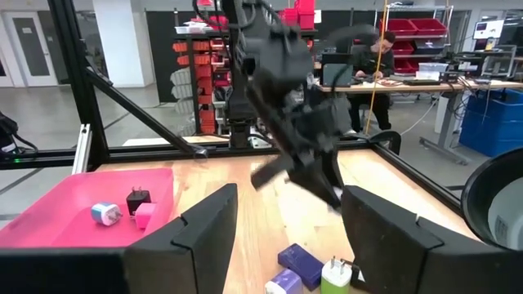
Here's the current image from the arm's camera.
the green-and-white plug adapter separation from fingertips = 0.24m
